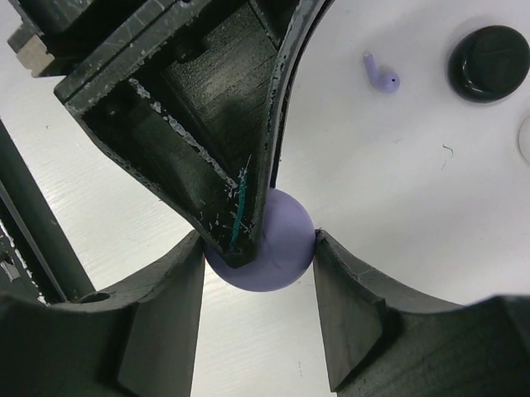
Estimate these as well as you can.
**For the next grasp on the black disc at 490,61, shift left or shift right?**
right

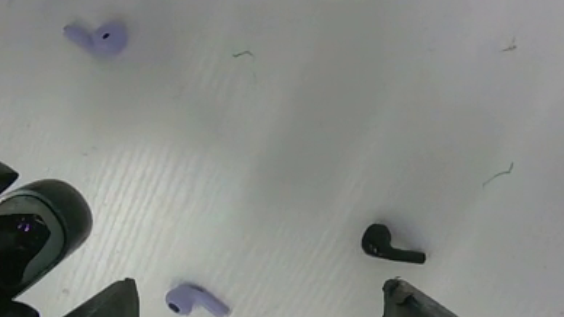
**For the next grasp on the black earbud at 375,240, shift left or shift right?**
right

